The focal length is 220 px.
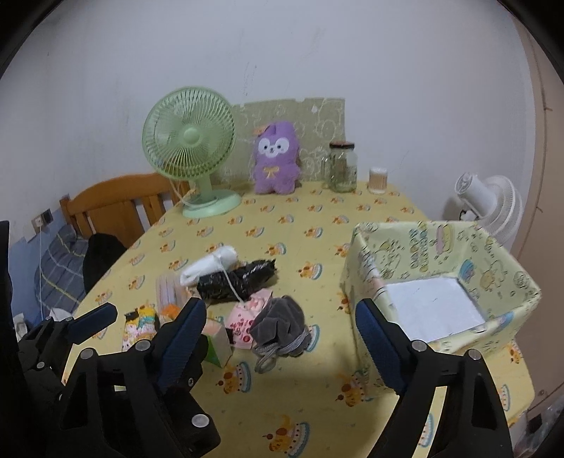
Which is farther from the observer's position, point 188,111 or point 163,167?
point 163,167

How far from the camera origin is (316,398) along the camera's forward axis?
0.160 m

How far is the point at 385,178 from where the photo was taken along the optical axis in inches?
21.47

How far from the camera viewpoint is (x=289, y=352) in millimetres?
194

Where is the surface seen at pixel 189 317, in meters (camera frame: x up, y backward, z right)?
(-0.036, -0.093, -0.043)

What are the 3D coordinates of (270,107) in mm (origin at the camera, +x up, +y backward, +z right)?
(418, -579, -29)

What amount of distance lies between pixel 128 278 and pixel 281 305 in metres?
0.315

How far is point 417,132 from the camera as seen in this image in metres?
0.557

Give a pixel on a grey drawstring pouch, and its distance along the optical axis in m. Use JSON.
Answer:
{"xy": [280, 326], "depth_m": 0.187}

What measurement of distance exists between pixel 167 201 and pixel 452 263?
891mm

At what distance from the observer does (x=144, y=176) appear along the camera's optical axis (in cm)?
69.3

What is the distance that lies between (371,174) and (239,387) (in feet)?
1.922

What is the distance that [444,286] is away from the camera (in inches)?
9.35

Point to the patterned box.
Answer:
(494, 268)

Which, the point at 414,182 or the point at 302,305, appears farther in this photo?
the point at 414,182

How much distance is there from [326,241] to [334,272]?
0.280ft

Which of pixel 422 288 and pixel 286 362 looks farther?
pixel 422 288

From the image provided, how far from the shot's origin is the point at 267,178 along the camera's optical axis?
0.591 metres

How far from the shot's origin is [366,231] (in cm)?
22.0
